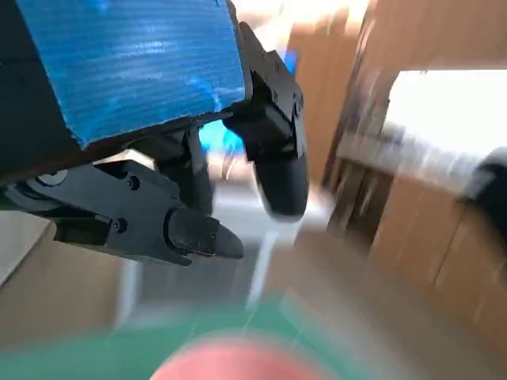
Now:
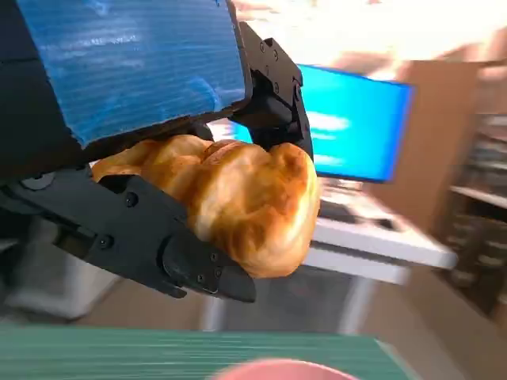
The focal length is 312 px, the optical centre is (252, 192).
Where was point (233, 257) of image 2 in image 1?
moved
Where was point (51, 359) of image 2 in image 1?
out of view
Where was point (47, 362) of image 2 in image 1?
out of view
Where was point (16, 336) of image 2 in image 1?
out of view
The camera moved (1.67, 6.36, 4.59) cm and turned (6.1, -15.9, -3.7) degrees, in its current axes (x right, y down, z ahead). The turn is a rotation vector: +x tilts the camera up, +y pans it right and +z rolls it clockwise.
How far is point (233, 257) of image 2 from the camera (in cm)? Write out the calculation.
Same point in image 1: it moved, so can't triangulate
Depth by eye ≈ 11.9 cm
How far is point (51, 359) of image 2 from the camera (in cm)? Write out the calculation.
Same point in image 1: out of view, so can't triangulate
Depth by eye ≈ 33.3 cm
